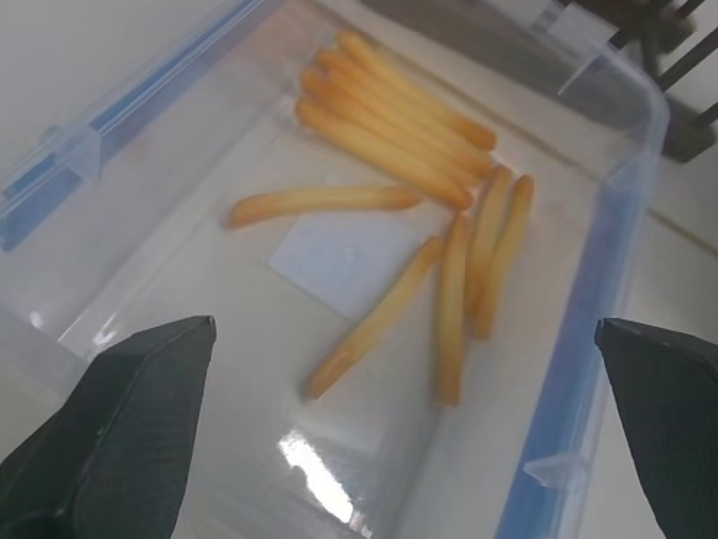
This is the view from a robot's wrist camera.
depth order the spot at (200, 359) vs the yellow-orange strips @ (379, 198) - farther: The yellow-orange strips @ (379, 198).
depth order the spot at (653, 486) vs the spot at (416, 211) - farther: The spot at (416, 211).
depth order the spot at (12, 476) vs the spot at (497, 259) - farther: The spot at (497, 259).
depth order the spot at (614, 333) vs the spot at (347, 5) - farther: The spot at (347, 5).
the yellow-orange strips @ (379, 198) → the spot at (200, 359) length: 119 mm.
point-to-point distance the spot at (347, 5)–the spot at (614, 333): 205 mm.
